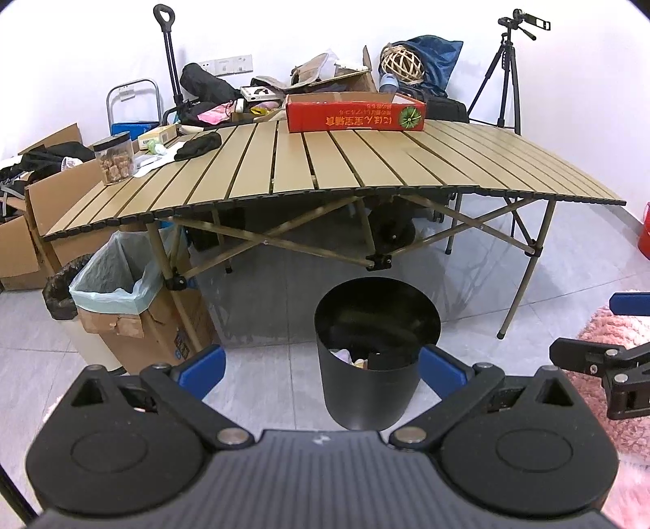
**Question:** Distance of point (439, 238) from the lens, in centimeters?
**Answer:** 54.6 cm

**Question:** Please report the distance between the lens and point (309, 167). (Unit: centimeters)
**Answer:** 45.3 cm

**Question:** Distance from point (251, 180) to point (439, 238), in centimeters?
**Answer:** 35.6 cm

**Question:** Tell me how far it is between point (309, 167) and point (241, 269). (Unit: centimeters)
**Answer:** 68.7 cm

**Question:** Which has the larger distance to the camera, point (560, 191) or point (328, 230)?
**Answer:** Point (328, 230)

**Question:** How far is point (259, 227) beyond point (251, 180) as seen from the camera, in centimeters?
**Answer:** 86.8 cm

